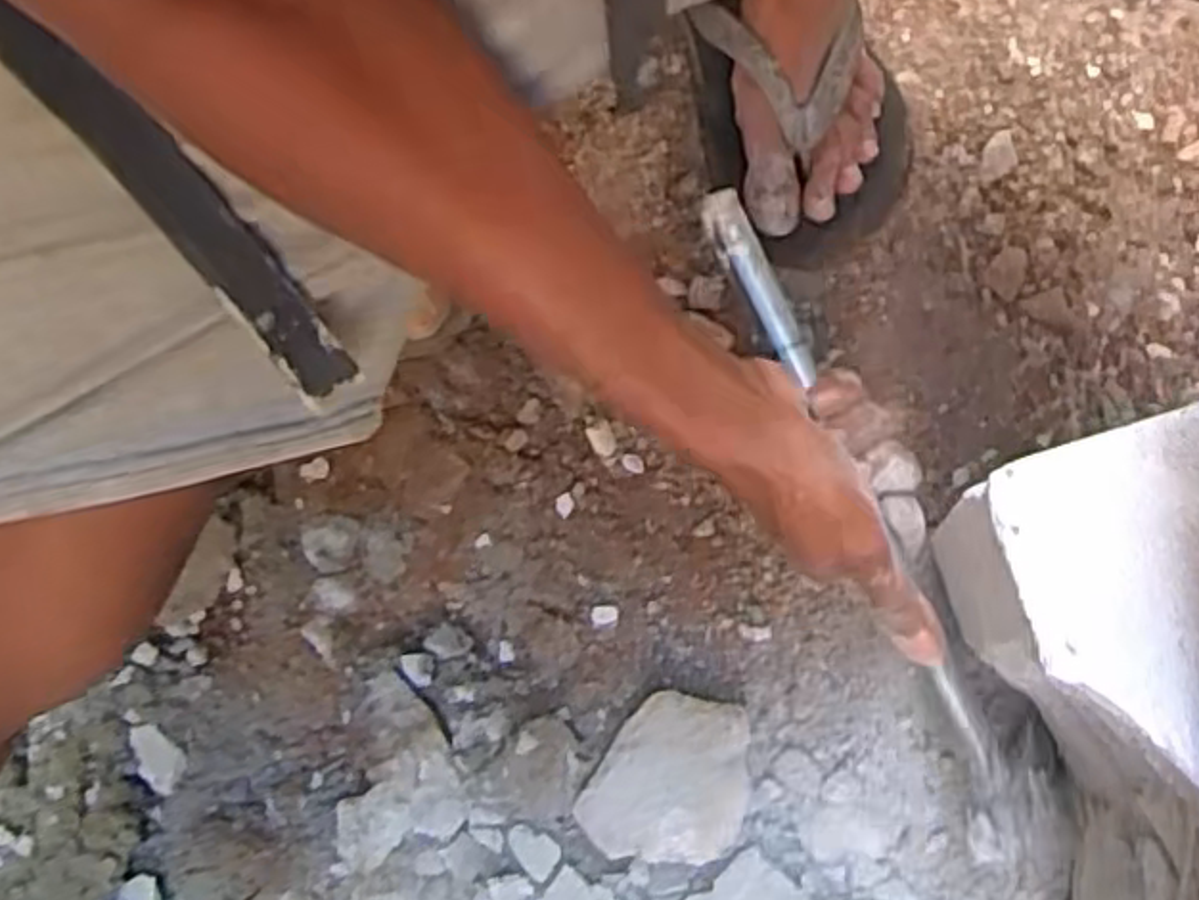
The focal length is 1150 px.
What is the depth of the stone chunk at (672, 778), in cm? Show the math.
Opposite edges: (574, 801), (750, 801)
Real size ≈ 9.3 cm
Apparent size = 750 − 574 = 176 px
Distance from the camera = focal length × real size ÷ apparent size = 1150 × 9.3 ÷ 176 = 60.8 cm
